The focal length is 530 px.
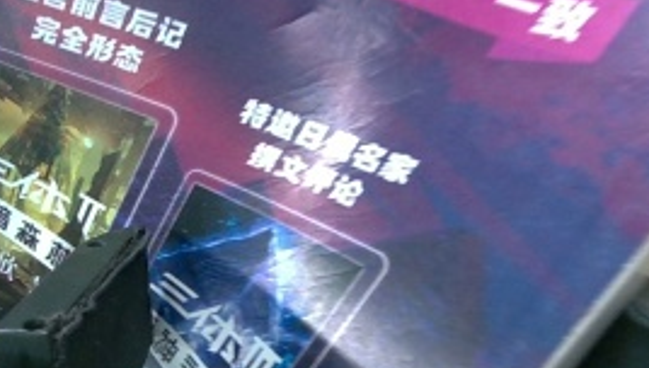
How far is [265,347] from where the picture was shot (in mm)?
97

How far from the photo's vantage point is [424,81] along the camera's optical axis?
94 mm

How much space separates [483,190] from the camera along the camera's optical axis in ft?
0.29

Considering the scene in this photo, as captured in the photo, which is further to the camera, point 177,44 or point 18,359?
point 177,44

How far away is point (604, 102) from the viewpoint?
0.274 feet

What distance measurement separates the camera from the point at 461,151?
90mm

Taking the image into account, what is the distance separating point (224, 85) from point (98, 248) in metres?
0.04

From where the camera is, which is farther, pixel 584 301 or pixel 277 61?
pixel 277 61

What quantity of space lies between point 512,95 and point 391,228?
1.14 inches

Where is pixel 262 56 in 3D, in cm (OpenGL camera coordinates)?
(-1.2, 2.4, -10.4)

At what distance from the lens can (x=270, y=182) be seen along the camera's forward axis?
0.10 meters

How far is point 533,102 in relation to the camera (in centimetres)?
8.7

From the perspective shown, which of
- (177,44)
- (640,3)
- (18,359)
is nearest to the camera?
(18,359)

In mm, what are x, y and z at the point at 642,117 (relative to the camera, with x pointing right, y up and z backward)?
(47, 10, -81)

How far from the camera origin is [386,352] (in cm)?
8.9

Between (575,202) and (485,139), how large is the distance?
1.7 cm

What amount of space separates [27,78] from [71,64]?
0.01 m

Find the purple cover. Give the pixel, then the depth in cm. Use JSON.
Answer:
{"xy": [320, 177], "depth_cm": 9.7}
